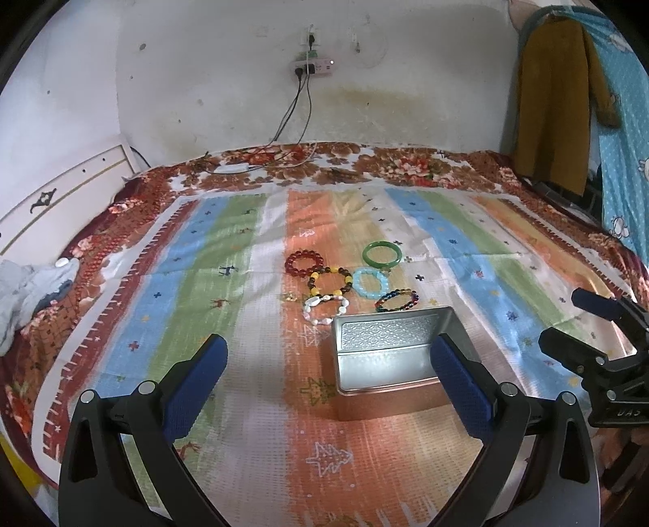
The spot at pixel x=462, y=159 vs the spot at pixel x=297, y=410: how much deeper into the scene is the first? 0.772m
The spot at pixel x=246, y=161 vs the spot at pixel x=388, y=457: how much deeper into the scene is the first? 0.770m
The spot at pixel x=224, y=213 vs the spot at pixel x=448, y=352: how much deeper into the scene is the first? 0.539m
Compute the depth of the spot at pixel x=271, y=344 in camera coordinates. 0.302m
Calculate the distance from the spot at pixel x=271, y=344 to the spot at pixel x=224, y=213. 0.463m
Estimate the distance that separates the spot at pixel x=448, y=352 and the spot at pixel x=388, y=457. 0.173m
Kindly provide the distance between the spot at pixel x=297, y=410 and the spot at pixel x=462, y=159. 1.229m
